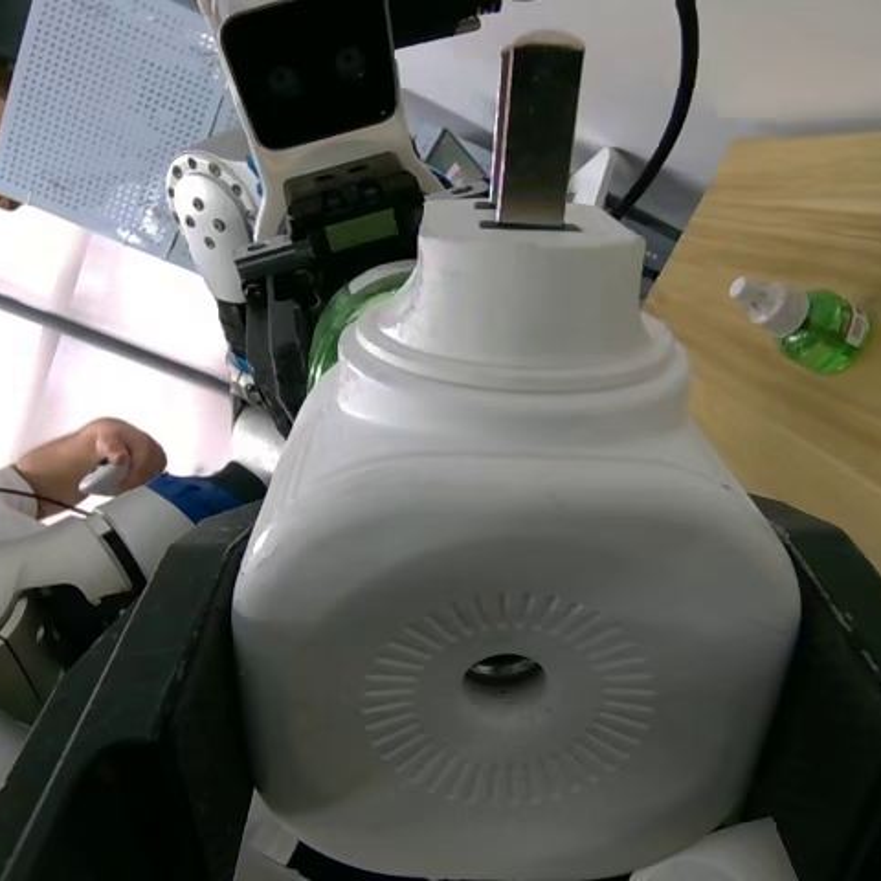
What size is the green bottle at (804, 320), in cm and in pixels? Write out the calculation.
Actual size ≈ 8.2 cm
Edge pixels: (740, 277), (857, 355)
Size in the image = √((857 − 740)² + (355 − 277)²) = 141 px
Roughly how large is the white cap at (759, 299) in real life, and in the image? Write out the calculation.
Actual size ≈ 4.4 cm
Edge pixels: (733, 286), (802, 321)
Size in the image = √((802 − 733)² + (321 − 286)²) = 77 px
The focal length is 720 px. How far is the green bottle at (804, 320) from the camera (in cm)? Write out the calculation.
Distance = focal length × actual size / size in the image = 720 × 8.2 / 141 = 41.9 cm
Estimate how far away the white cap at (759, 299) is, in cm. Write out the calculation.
Distance = focal length × actual size / size in the image = 720 × 4.4 / 77 = 41.1 cm
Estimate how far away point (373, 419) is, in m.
0.07
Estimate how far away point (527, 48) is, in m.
0.07
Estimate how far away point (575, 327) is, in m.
0.06
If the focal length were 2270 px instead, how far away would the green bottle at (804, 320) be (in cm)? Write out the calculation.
Distance = focal length × actual size / size in the image = 2270 × 8.2 / 141 = 132.0 cm
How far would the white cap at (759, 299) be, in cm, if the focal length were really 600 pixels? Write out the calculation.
Distance = focal length × actual size / size in the image = 600 × 4.4 / 77 = 34.3 cm
